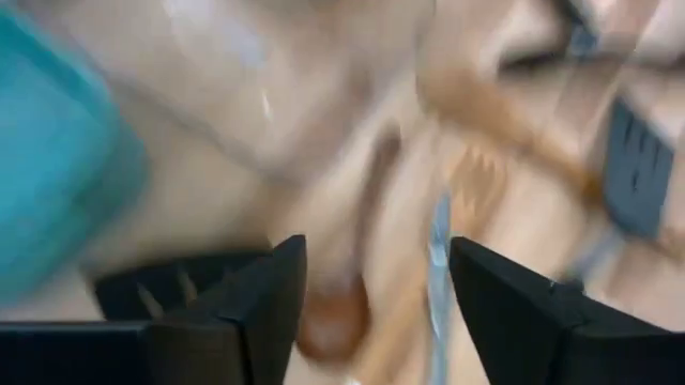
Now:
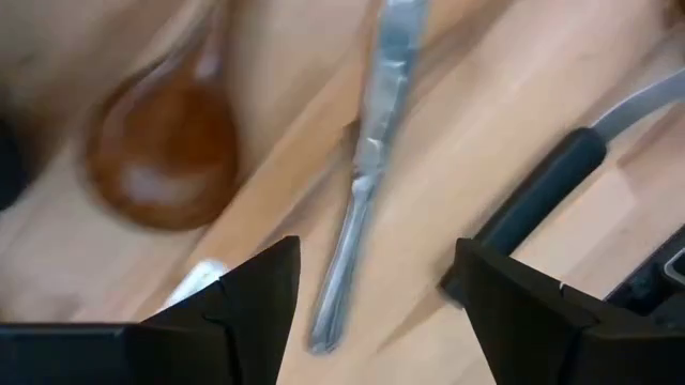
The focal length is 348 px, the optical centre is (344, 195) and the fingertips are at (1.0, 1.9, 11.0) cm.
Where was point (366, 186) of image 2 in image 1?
[439, 328]
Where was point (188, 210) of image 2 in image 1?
[338, 342]
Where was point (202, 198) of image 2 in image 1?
[347, 336]
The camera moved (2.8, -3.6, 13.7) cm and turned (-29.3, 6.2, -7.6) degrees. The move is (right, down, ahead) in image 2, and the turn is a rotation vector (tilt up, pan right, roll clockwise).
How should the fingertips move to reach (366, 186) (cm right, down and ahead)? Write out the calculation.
In image 1: (439, 328)
Lens distortion: small
Without the rotation = (439, 328) rotated by (29.3, -6.2, 7.6) degrees = (389, 151)
Disparity in y = 151 - 186 = -35 px
Pixels from centre = 151 - 195 = -44 px
Depth = (focal length * move down - pixels from centre * move ahead) / disparity = (348 * (-3.6) - (-44) * 13.7) / (-35) = (-1252.8 - (-602.8)) / (-35) = -650 / (-35) = 18.6 cm
Right of the camera = (x - centre x) * depth / focal length = (366 - 344) * 18.6 / 348 = 1.2 cm
Down from the camera = (y - centre y) * depth / focal length = (186 - 195) * 18.6 / 348 = -0.5 cm
From the fingertips = (right, down, depth) - fingertips = (1.2, -0.5, 18.6) - (1.0, 1.9, 11.0) = (0.2, -2.4, 7.6) cm
Would closing now pinch that exact spot? no
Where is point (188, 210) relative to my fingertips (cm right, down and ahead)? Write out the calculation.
In image 1: (338, 342)
Lens distortion: small
Without the rotation = (338, 342) rotated by (29.3, -6.2, 7.6) degrees = (295, 152)
Disparity in x = 295 - 188 = 107 px
Pixels from centre = 295 - 344 = -49 px
Depth = (focal length * move right - pixels from centre * move ahead) / disparity = (348 * 2.8 - (-49) * 13.7) / 107 = (974.4 - (-671.3)) / 107 = 1645.7 / 107 = 15.4 cm
Right of the camera = (x - centre x) * depth / focal length = (188 - 344) * 15.4 / 348 = -6.9 cm
Down from the camera = (y - centre y) * depth / focal length = (210 - 195) * 15.4 / 348 = 0.7 cm
From the fingertips = (right, down, depth) - fingertips = (-6.9, 0.7, 15.4) - (1.0, 1.9, 11.0) = (-7.9, -1.2, 4.4) cm
Would closing now pinch that exact spot? no
